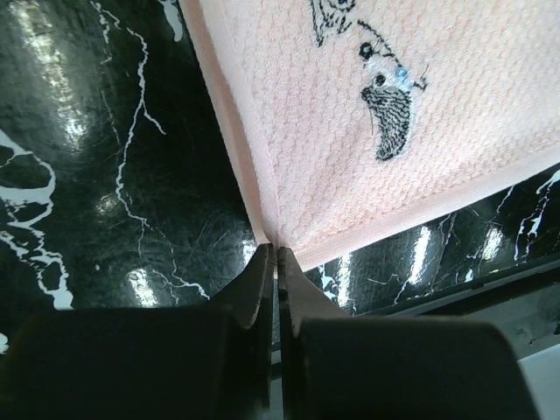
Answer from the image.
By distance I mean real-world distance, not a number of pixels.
Pixel [112, 17] lies at a distance from pixel [132, 136] of about 0.04 m.
Pixel [132, 136] appears at a camera distance of 0.12 m.
The distance from the camera to pixel [514, 125] comes out to 0.16 m.
Looking at pixel [479, 239] and pixel [374, 149], what sits nearer the lens is pixel [374, 149].
The 3D distance between pixel [351, 13] and pixel [466, 149] comes to 0.09 m.
